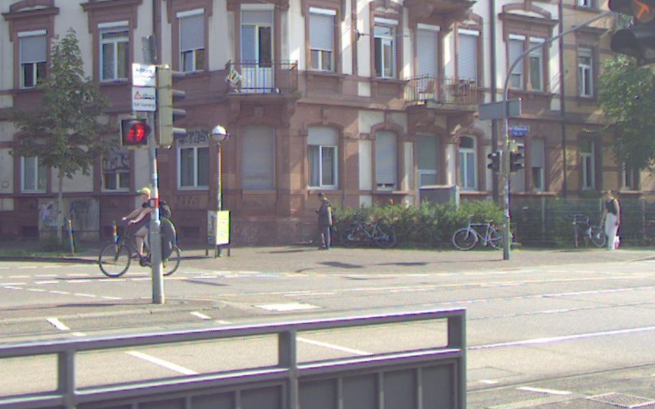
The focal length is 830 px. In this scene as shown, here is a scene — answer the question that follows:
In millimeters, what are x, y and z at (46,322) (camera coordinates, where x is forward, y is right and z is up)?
(9455, -3284, -1352)

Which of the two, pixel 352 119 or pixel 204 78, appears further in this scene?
pixel 352 119

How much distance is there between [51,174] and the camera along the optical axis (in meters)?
28.8

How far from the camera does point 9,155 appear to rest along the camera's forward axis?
95.7 ft

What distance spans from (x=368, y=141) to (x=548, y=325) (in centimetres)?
1958

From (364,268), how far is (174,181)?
11783mm

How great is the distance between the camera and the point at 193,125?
27405mm

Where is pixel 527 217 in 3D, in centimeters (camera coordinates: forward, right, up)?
(2930, 635, -39)

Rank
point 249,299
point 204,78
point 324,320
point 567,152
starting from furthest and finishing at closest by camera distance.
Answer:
point 567,152 > point 204,78 > point 249,299 > point 324,320

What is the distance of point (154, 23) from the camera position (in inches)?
1094

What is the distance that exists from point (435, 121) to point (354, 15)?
507 centimetres

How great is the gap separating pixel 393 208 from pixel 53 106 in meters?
11.2

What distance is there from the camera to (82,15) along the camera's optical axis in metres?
28.5

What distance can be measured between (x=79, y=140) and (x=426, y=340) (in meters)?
22.2

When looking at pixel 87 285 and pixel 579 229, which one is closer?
pixel 87 285

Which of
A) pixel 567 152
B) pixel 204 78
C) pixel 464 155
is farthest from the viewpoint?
pixel 567 152

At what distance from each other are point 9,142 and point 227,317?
56.8 ft

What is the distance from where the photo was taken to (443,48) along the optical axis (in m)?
32.0

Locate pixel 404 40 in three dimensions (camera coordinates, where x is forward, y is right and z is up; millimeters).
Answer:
(30754, 2619, 5640)

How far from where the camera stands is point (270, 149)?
88.8ft

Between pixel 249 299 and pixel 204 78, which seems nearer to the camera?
pixel 249 299

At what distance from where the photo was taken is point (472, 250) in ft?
80.1

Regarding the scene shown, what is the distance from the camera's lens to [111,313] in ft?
32.4
